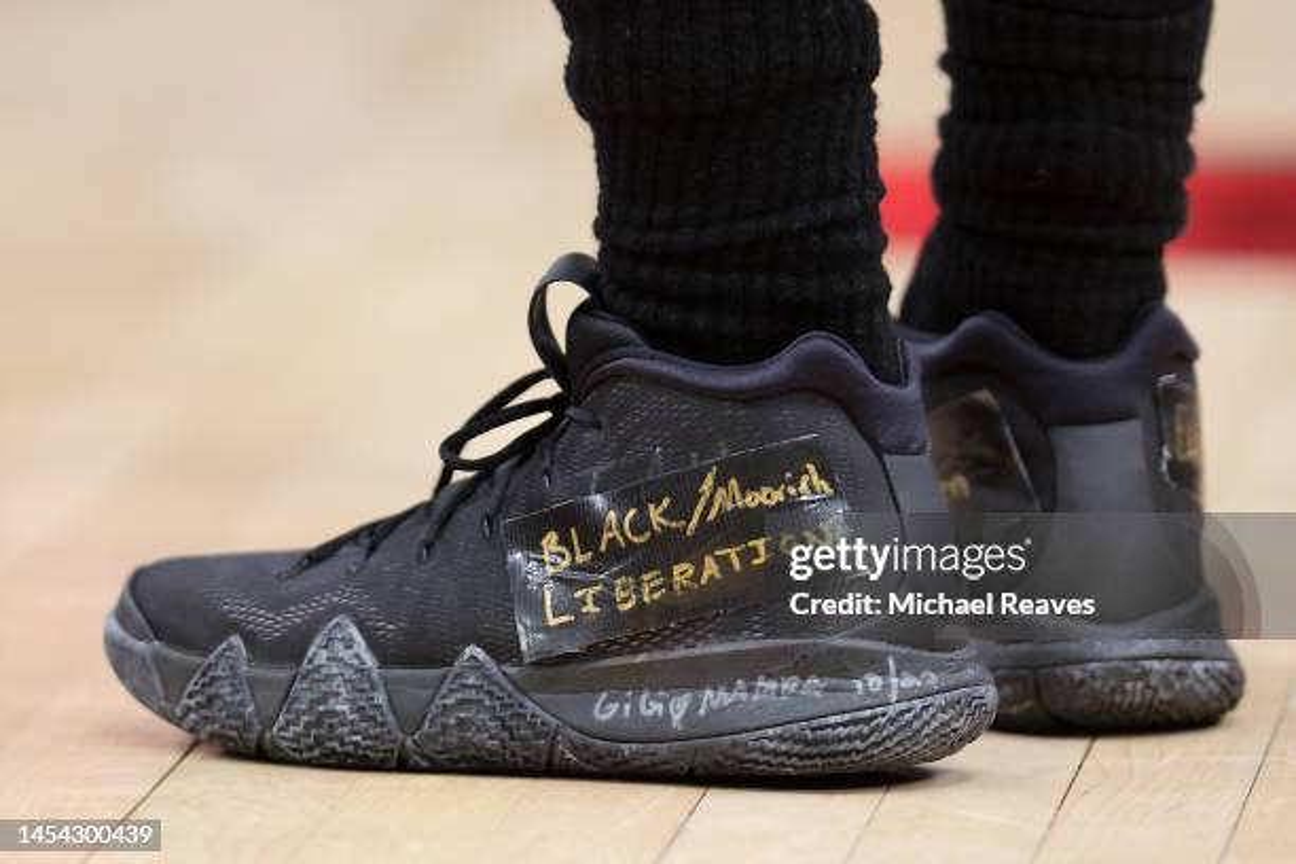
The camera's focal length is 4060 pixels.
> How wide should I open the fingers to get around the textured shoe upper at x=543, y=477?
I'd say 11 cm.
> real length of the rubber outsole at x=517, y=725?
Probably 30 cm.
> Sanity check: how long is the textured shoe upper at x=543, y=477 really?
close to 28 cm
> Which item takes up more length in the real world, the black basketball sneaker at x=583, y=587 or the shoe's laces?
It's the black basketball sneaker.
